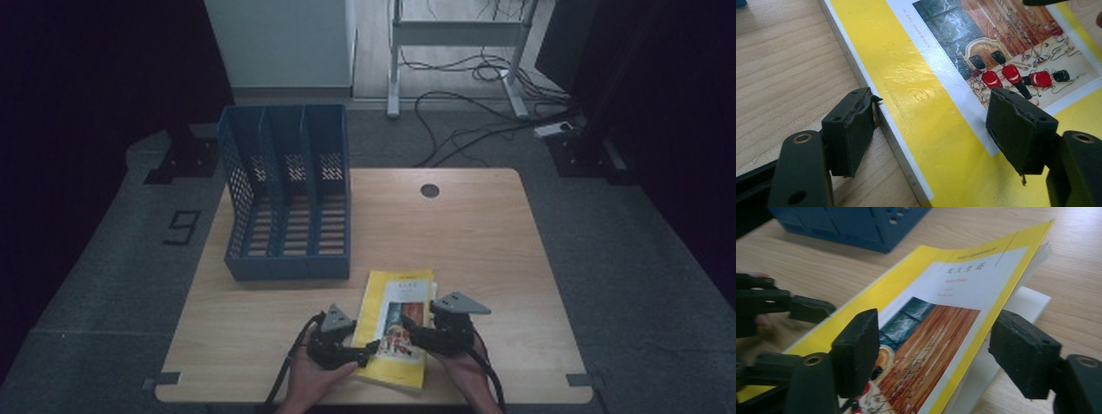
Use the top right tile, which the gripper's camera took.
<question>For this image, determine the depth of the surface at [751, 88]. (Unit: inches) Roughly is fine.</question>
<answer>roughly 4 in</answer>
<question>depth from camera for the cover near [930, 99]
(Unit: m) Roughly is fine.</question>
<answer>roughly 0.11 m</answer>
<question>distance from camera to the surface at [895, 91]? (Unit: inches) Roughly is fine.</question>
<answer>roughly 4 in</answer>
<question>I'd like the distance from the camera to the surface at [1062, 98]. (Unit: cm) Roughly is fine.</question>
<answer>roughly 13 cm</answer>
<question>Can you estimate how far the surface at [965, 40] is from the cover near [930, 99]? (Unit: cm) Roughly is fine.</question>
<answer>roughly 6 cm</answer>
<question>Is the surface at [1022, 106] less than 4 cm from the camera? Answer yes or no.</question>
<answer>no</answer>
